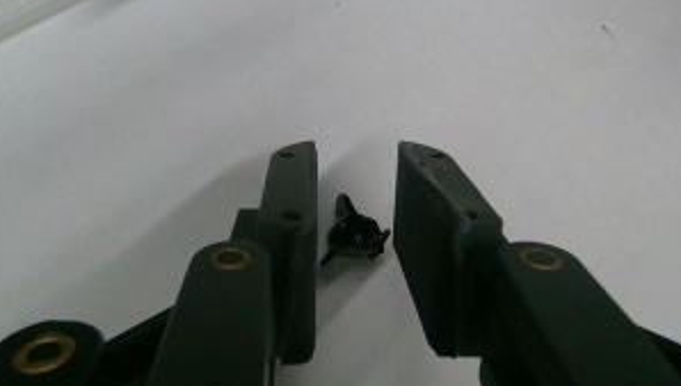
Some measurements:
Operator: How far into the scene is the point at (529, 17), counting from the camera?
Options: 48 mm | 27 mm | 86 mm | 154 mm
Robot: 154 mm
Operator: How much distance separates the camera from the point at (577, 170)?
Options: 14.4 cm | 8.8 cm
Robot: 14.4 cm
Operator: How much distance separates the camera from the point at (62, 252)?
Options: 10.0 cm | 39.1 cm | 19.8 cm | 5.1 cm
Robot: 10.0 cm
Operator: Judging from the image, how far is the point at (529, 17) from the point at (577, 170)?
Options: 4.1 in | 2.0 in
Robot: 2.0 in
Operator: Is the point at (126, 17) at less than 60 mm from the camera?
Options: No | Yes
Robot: No
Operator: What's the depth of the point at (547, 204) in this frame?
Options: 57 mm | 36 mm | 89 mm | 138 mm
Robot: 138 mm
